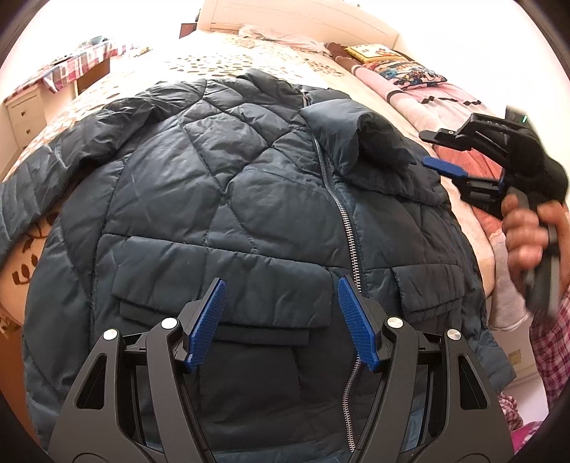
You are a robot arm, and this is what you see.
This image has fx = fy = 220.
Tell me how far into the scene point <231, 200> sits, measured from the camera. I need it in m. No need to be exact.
~0.16 metres
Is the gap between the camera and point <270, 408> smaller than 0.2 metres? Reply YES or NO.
YES
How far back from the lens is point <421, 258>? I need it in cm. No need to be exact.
~19 centimetres
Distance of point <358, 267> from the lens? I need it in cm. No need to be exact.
~17 centimetres
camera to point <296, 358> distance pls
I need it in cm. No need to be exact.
~13 centimetres
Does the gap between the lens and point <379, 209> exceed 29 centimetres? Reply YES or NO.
NO
